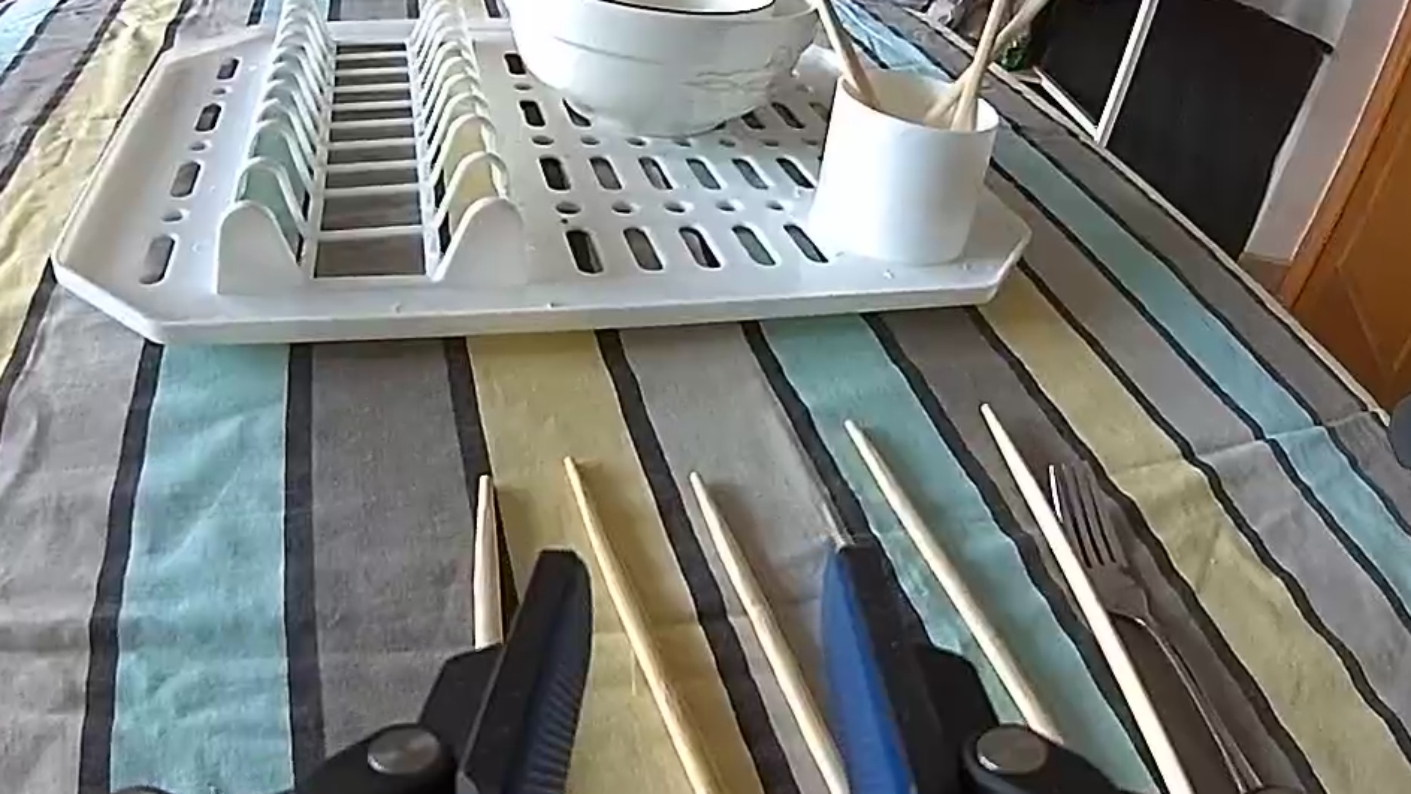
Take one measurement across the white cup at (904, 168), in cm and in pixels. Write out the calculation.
Actual size ≈ 6.4 cm
Opposite edges: (824, 151), (982, 186)
Size in pixels = √((982 − 824)² + (186 − 151)²) = 162 px
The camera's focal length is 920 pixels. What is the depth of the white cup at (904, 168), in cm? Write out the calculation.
Distance = focal length × actual size / size in pixels = 920 × 6.4 / 162 = 36.3 cm
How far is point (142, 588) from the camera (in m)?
0.194
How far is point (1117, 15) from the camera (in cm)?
151.7
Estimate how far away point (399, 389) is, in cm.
27.1
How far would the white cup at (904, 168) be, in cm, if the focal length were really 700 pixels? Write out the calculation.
Distance = focal length × actual size / size in pixels = 700 × 6.4 / 162 = 27.7 cm
